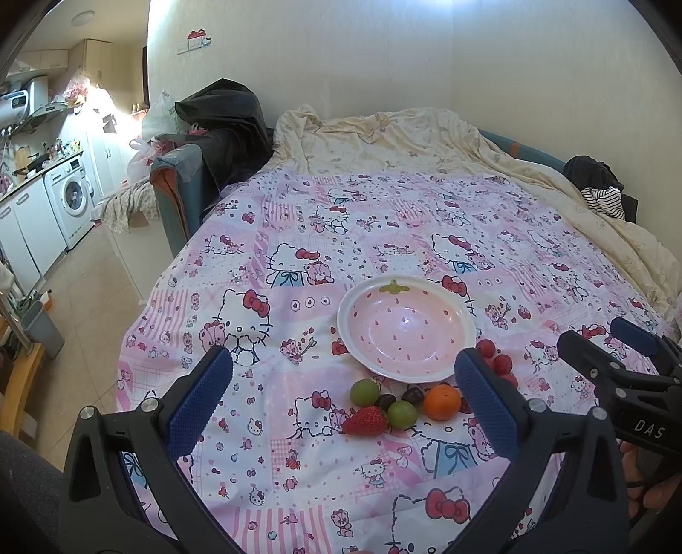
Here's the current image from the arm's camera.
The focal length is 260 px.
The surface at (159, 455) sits 0.043 meters from the camera.
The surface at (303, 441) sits 0.224 meters from the camera.
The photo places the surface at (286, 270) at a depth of 0.418 meters.
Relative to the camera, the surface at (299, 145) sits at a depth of 1.224 meters.
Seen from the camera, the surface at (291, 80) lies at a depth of 1.230 meters.
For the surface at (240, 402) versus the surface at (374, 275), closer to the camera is the surface at (240, 402).
